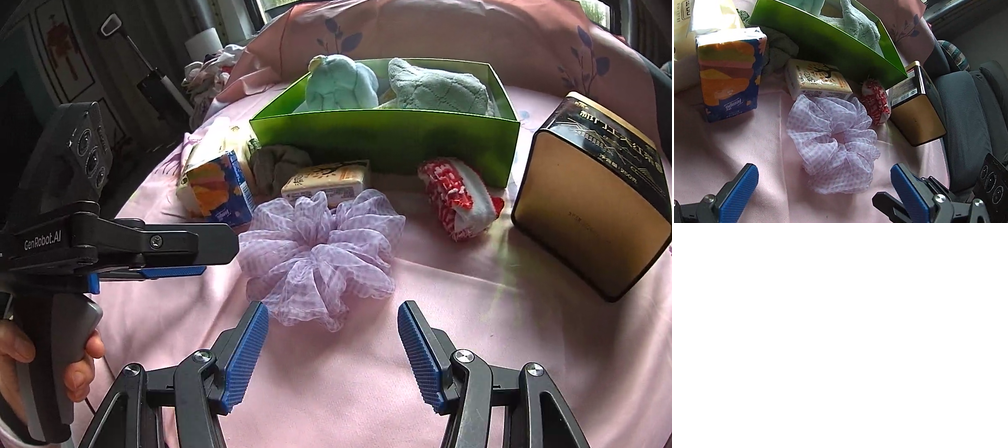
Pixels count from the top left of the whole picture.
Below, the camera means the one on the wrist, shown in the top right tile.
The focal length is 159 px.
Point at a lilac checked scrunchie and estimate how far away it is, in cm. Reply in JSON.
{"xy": [835, 147], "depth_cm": 14.0}
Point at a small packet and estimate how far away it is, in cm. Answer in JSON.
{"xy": [818, 80], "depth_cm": 16.7}
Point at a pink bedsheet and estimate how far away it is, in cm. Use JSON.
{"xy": [697, 157], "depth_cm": 9.4}
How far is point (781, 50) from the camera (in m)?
0.162
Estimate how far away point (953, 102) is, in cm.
67.4
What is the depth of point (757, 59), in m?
0.103
